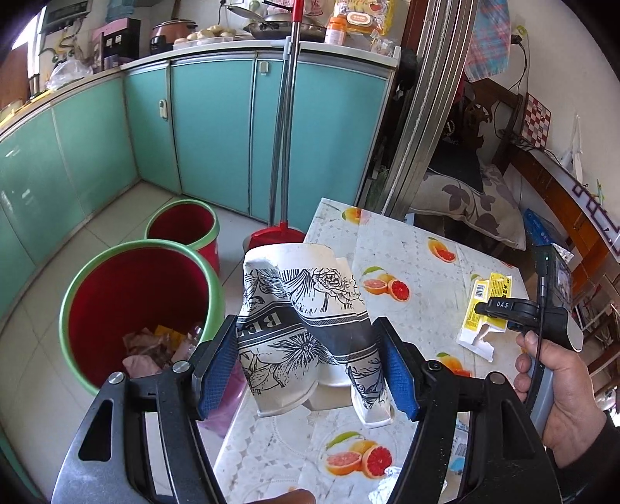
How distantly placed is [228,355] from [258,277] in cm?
3.7

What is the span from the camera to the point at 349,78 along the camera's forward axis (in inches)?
20.93

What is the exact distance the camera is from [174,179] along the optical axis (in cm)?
105.3

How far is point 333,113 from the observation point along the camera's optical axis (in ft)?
2.043

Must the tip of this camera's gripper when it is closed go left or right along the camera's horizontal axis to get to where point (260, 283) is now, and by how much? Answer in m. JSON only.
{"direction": "left", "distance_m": 0.019}

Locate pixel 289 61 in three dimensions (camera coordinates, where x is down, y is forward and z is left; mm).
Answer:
(-470, 438, 39)

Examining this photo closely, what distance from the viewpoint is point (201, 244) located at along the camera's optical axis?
0.620m

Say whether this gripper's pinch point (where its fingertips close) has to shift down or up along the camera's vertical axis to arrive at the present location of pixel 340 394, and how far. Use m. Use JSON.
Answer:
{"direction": "down", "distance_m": 0.038}

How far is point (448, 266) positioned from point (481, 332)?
164 mm

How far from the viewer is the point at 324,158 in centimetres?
74.0

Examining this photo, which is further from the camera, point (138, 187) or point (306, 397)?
point (138, 187)

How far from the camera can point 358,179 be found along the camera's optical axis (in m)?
0.749

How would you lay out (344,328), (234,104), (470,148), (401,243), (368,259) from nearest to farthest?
(344,328) → (368,259) → (401,243) → (234,104) → (470,148)

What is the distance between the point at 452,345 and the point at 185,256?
1.362ft

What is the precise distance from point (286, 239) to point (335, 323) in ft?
2.341

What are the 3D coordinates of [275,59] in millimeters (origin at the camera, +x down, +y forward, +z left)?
(-603, 548, 93)

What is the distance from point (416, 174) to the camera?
442mm

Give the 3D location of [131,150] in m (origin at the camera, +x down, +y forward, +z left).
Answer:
(-0.613, 1.017, 1.018)

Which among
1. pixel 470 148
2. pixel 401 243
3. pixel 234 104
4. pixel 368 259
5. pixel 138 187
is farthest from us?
pixel 138 187

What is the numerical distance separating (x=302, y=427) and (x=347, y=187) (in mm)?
726

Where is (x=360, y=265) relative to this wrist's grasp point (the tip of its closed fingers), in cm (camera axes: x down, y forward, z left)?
(-1.9, 24.2, -8.8)

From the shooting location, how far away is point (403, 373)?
74 millimetres

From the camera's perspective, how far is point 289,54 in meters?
0.427

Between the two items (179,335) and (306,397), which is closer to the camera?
(306,397)

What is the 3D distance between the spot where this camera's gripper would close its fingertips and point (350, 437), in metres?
0.185

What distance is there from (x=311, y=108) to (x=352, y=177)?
26.3 centimetres

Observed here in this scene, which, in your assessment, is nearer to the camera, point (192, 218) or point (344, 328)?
point (344, 328)
